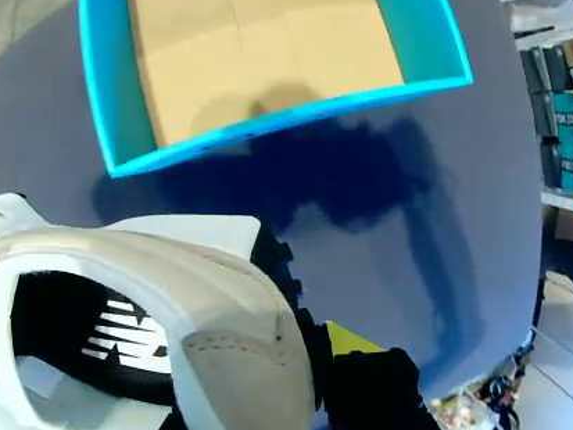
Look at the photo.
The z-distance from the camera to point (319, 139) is 37.7 centimetres.
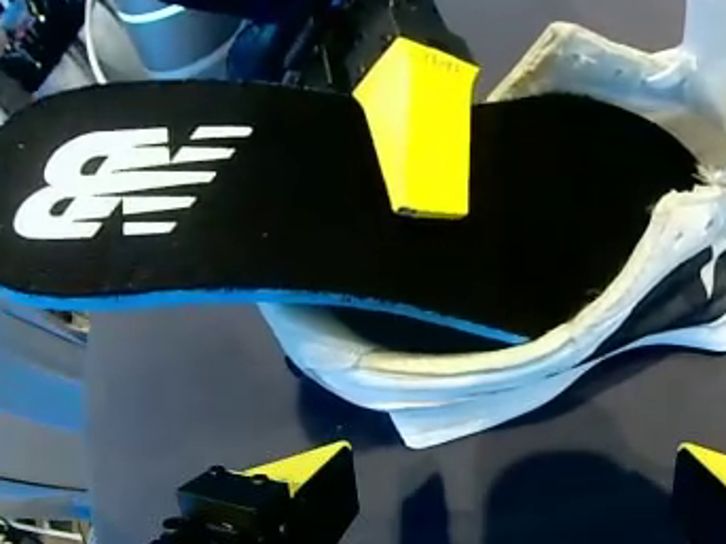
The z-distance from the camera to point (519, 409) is 17.5 centimetres.
